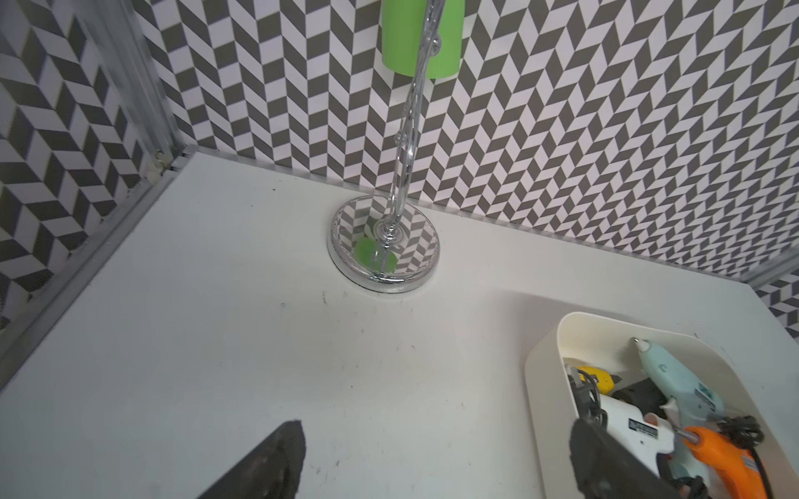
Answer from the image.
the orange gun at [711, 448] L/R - right
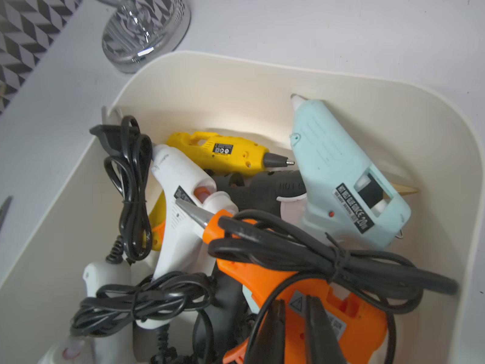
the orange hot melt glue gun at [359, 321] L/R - right
